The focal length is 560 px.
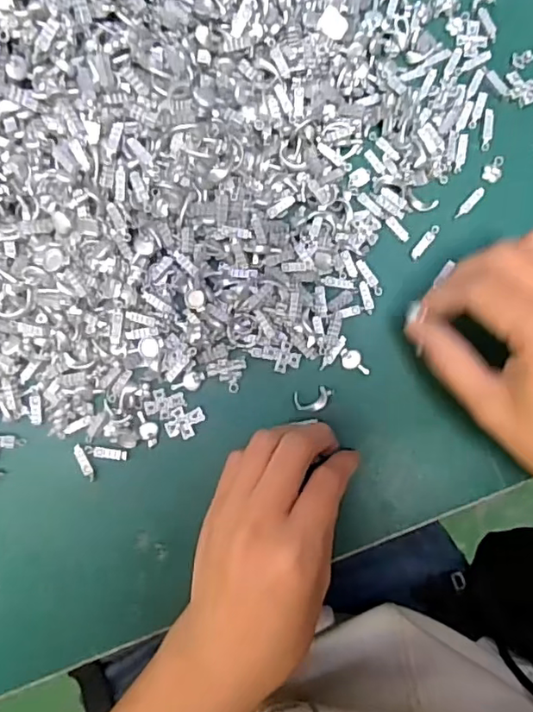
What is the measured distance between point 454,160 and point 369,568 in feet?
0.898

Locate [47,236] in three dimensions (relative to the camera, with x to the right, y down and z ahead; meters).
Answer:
(-0.109, -0.059, 0.274)

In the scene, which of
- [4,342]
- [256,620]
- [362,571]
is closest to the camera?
[256,620]

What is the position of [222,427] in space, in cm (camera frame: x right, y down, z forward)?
(-2.4, 3.8, 29.8)

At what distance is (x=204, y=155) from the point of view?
0.272 meters

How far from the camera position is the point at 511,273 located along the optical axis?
9.33 inches

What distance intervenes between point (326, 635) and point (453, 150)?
0.968ft

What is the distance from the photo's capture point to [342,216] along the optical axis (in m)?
0.298

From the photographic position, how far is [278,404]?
0.975 feet

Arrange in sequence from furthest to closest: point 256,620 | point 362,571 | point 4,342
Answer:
point 362,571, point 4,342, point 256,620

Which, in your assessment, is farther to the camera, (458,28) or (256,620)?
(458,28)

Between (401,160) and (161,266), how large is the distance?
0.464 ft

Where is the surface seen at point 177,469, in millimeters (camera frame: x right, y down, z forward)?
(-47, 60, 296)

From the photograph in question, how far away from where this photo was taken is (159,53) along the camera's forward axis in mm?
258

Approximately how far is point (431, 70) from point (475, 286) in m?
0.141

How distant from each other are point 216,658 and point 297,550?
68 millimetres

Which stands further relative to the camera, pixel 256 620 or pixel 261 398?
pixel 261 398

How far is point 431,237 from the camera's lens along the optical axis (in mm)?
299

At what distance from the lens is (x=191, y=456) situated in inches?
11.66

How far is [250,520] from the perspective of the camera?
0.780ft

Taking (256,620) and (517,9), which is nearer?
(256,620)

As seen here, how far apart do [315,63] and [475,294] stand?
153 millimetres

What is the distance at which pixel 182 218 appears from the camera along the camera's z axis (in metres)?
0.288
